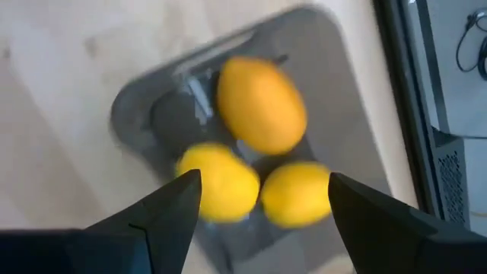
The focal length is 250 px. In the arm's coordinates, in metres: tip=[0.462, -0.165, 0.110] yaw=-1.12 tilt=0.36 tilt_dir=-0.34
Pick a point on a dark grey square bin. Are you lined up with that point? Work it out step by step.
Dark grey square bin: at (335, 68)
Spot straight below the gripper: (233, 154)
Offset right in the image ≈ 0.101 m
Offset up in the image ≈ 0.070 m
Image right, in the arm's axes = (cos(yaw), sin(yaw)) = (cos(-1.12), sin(-1.12)) = (0.436, -0.900)
Image up, in the arm's axes = (-sin(yaw), cos(yaw)) = (0.900, 0.436)
Move = offset right * image right + offset up * image up = 0.101 * (0.436, -0.900) + 0.070 * (0.900, 0.436) = (0.107, -0.060) m
New position = tip + move = (0.462, -0.165) + (0.107, -0.060) = (0.569, -0.225) m
Distance to move = sqrt(0.107^2 + (-0.060)^2) = 0.123 m
Lined up (within 0.02 m)? 0.123 >= 0.02, so no
